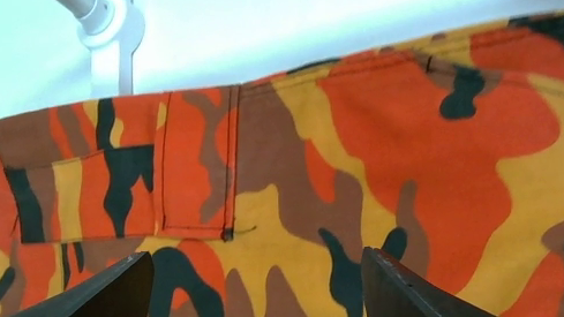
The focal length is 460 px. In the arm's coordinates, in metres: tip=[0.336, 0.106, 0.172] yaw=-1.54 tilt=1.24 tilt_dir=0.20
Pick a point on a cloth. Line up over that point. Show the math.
Cloth: at (471, 152)
Where the gripper would land: (369, 302)
Offset right in the picture ≈ 0.067 m
Offset up in the picture ≈ 0.076 m
Picture right, in the arm's axes = (cos(yaw), sin(yaw)) = (cos(-1.54), sin(-1.54)) = (0.031, -1.000)
Picture up, in the arm's axes = (-sin(yaw), cos(yaw)) = (1.000, 0.031)
Move = offset right * picture right + offset up * picture up = 0.067 * (0.031, -1.000) + 0.076 * (1.000, 0.031) = (0.078, -0.065) m
Goal = tip + move = (0.336, 0.106) + (0.078, -0.065) = (0.414, 0.041) m
Length of the move = sqrt(0.078^2 + (-0.065)^2) = 0.102 m
Lined up before the move (within 0.02 m)? 0.102 >= 0.02, so no
